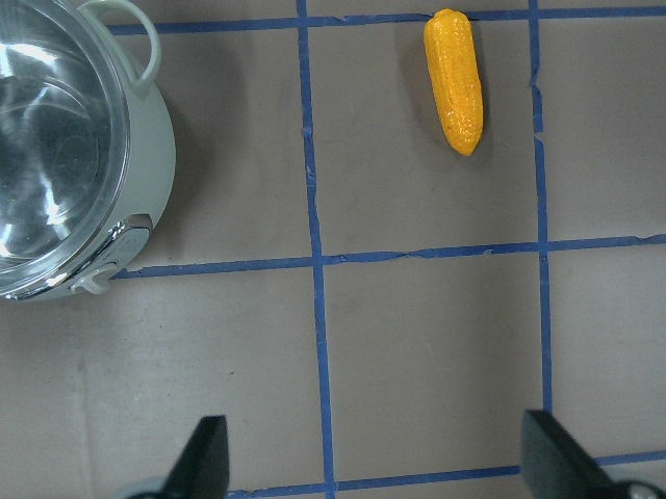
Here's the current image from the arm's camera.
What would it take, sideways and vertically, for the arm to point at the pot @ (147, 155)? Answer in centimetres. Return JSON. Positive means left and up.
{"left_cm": 15.9, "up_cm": 11.1}
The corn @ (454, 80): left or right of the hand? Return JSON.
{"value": "right"}
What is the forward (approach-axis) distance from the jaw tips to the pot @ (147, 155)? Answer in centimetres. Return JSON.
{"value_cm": 22.5}
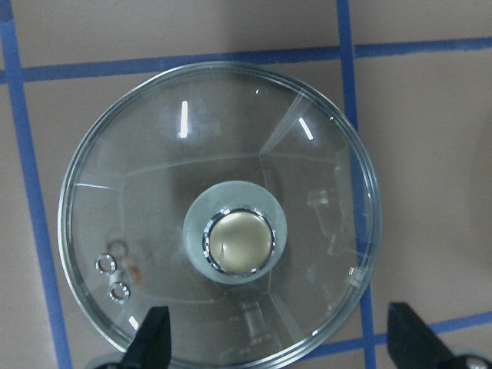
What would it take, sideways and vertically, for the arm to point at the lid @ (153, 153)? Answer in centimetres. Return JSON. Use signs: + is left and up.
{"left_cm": 8.3, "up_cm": 7.0}
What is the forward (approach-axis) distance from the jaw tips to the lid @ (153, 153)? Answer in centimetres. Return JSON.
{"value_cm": 11.1}
